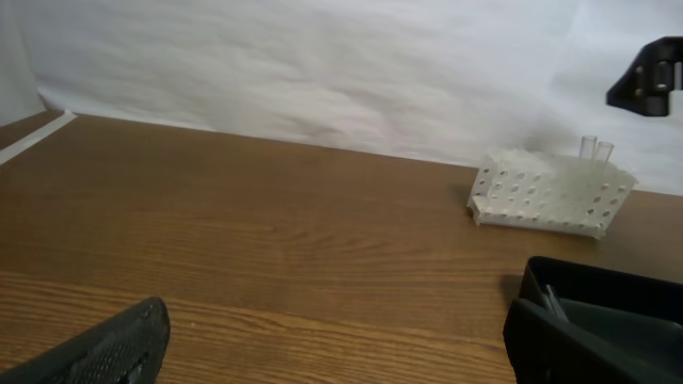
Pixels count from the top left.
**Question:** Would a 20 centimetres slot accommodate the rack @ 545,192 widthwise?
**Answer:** Yes.

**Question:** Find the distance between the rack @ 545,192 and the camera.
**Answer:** 45.3 centimetres.

